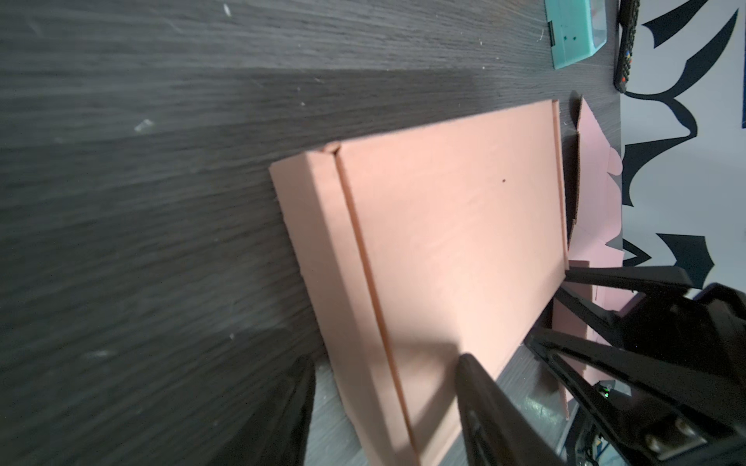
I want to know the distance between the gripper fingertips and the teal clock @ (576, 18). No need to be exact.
I estimate 30 cm.
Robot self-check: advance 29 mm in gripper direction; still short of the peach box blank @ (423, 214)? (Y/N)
N
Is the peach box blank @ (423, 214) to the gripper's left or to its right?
Right, judging by the image.
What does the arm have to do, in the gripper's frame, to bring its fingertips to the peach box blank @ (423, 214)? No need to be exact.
It's 1 cm right, 5 cm up and 1 cm forward.
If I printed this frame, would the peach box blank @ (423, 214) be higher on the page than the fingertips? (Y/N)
Y.
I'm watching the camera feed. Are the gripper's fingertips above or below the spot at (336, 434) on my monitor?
The gripper's fingertips appear above the spot at (336, 434) in the image.
